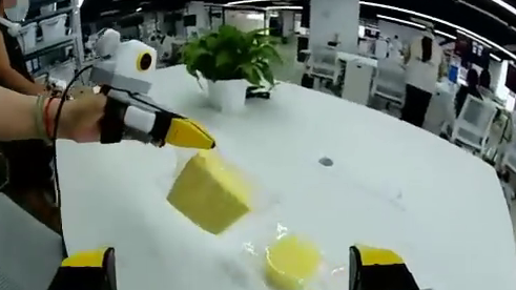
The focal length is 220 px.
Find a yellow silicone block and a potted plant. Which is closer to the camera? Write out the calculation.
Yellow silicone block: pixel (210, 193), depth ≈ 24.4 cm
Potted plant: pixel (231, 57), depth ≈ 70.1 cm
Compare the depths: 24.4 < 70.1
Closer to the camera: yellow silicone block
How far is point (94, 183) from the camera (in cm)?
48.6
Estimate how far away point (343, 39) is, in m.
4.23
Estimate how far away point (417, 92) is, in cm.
185.9
